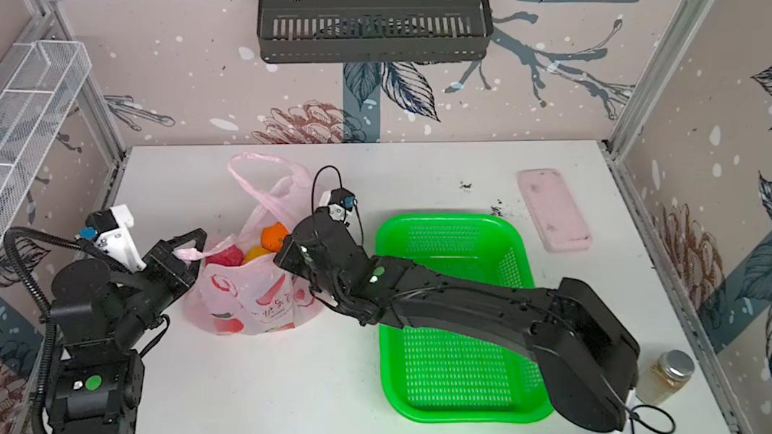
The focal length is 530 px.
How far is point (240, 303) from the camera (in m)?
0.827
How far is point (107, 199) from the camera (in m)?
1.231
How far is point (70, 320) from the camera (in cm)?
51.8
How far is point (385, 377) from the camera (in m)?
0.798
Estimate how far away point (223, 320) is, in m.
0.858
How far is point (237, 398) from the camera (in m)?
0.882
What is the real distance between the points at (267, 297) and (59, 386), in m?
0.346
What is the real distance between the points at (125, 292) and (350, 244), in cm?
27.5
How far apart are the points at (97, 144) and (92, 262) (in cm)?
76.6
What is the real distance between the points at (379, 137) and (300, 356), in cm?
57.7
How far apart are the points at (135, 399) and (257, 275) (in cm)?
30.5
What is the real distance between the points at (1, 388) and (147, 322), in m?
0.451
